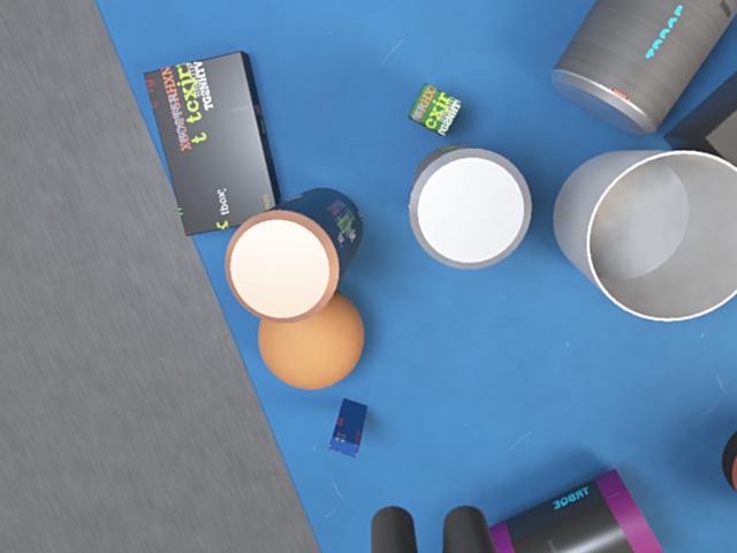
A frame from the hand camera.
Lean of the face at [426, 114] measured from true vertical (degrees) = 90
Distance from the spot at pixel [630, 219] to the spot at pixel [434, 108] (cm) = 15
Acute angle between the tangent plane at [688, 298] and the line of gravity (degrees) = 1
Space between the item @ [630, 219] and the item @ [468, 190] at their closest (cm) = 4
